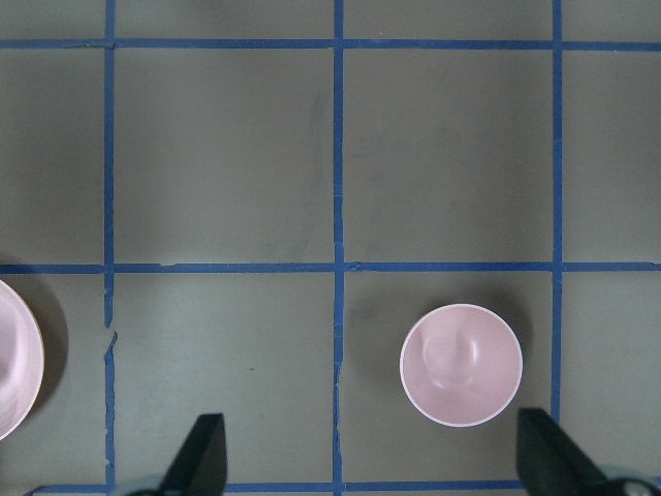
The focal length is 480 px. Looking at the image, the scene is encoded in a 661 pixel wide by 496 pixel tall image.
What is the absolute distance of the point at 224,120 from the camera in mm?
505

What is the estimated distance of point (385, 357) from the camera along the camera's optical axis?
0.518 meters

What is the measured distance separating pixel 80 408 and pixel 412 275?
383mm

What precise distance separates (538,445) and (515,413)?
0.437m

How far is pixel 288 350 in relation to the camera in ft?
1.685

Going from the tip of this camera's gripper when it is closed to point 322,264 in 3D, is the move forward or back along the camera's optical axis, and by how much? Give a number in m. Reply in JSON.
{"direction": "forward", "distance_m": 0.352}

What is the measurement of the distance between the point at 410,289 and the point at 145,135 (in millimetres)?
325

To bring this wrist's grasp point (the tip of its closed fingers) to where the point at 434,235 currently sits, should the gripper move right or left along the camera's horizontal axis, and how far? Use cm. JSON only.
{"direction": "right", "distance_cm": 9.8}

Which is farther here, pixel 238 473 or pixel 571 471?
pixel 238 473

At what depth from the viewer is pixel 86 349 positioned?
508mm

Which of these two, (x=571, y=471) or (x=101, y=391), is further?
(x=101, y=391)

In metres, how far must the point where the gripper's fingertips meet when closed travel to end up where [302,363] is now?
0.362

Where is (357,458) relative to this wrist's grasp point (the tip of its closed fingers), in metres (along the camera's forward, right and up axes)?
(0.359, 0.016, -0.168)

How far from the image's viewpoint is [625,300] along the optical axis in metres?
0.520

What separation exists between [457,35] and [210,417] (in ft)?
1.605

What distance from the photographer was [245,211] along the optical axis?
509mm

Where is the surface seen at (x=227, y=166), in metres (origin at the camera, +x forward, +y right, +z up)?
(0.507, -0.110, 0.087)

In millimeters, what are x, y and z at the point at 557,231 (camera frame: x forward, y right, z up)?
(517, 243, 19)

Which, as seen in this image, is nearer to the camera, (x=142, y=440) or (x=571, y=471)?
(x=571, y=471)

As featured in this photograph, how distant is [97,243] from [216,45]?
9.55 inches

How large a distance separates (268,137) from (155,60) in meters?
0.142

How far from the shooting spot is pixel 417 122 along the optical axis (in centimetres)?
51.0

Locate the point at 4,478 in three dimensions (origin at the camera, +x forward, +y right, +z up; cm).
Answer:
(51.0, -35.1, -24.6)

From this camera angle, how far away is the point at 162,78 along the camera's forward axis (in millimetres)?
503

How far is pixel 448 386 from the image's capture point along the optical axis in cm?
51.2
